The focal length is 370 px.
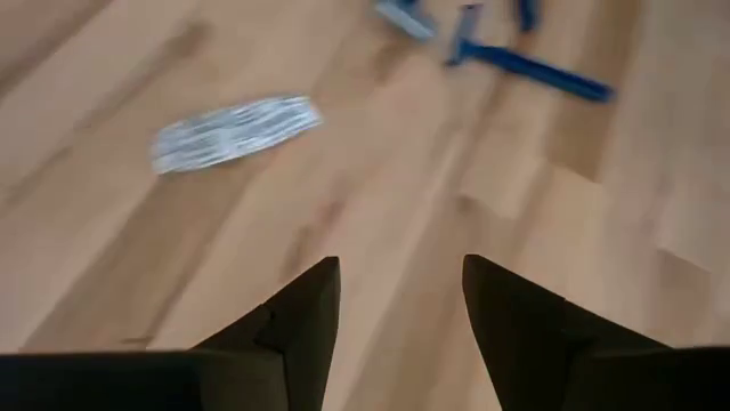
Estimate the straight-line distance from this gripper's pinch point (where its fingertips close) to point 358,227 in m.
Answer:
0.09

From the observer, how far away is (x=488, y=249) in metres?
0.20

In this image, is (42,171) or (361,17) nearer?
(42,171)

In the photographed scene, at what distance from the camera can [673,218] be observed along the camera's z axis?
22.9 centimetres

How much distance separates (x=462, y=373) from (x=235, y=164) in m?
0.15

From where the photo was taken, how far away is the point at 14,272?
0.526 feet

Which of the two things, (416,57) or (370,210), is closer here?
(370,210)

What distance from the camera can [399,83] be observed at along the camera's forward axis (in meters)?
0.23

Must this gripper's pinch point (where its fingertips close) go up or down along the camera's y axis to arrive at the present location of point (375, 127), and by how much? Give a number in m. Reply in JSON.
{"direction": "up", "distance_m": 0.064}

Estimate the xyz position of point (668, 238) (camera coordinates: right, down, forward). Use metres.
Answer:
(0.182, 0.020, 0.223)

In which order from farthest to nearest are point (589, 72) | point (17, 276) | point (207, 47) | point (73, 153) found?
point (589, 72)
point (207, 47)
point (73, 153)
point (17, 276)

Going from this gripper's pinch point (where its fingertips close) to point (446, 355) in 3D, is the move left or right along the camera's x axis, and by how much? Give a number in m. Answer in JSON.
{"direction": "right", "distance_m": 0.026}

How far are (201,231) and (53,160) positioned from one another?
0.265 ft

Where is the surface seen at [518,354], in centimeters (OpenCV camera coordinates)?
(3.0, 3.0, 7.4)

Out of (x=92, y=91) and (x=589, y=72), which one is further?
(x=589, y=72)

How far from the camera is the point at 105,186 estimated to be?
0.18m

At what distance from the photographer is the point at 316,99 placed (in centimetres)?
21.4

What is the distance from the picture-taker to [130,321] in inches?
6.37

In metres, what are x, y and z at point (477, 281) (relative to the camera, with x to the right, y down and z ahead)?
(0.027, 0.019, 0.093)

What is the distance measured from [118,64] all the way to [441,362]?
233mm

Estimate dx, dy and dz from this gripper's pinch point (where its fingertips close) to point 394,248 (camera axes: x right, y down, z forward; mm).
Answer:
(1, 4, 84)

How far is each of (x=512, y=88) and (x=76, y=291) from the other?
0.26 metres

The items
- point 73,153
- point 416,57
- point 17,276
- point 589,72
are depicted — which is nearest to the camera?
point 17,276

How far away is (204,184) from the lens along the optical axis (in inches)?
7.38

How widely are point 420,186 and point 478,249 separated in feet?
0.15

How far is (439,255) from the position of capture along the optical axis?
0.20m

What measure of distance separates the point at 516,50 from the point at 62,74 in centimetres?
27.3
